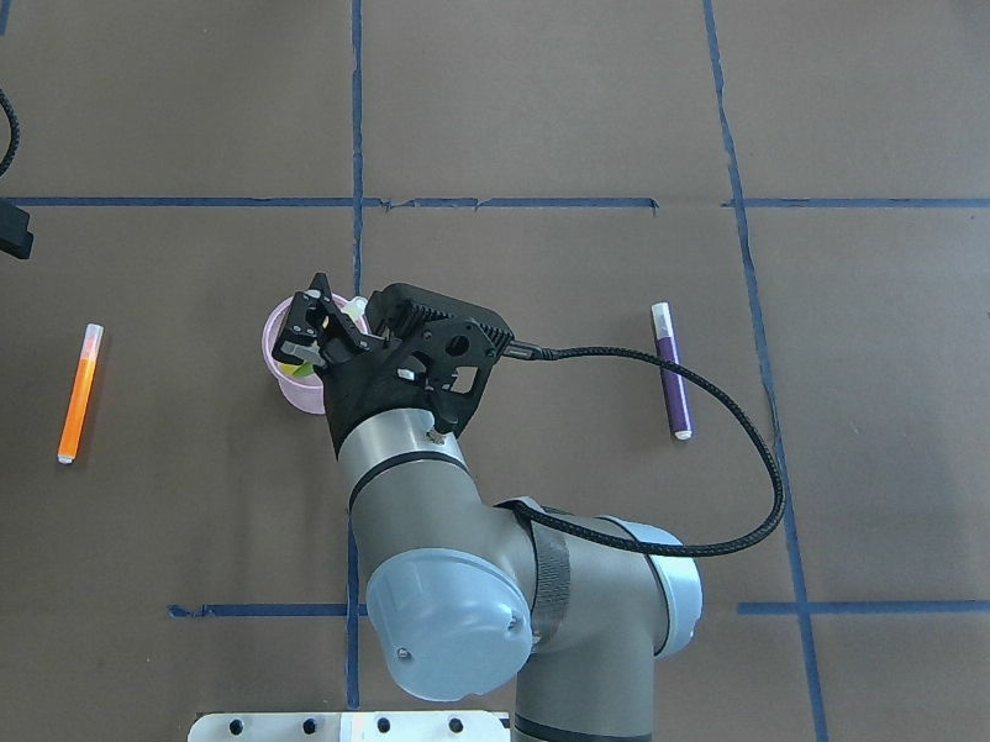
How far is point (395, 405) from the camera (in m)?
0.52
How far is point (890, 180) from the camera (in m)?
0.91
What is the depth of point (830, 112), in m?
0.94
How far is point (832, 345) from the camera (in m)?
0.85
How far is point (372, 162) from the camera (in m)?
0.91
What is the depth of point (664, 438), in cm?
81.7
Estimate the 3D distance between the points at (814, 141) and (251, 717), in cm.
80.5
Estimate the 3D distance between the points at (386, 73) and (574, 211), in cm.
25.8
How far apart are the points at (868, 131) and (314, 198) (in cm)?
60.3
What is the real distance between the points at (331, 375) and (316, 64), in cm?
50.1
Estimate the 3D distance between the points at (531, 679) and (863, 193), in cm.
68.3
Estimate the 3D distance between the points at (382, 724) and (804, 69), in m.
0.81
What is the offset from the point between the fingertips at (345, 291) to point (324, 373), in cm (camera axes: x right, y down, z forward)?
-1.0, 5.7, -10.9
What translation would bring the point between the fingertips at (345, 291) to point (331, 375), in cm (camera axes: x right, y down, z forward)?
-0.5, 5.7, -12.0
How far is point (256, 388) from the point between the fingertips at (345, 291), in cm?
18.7
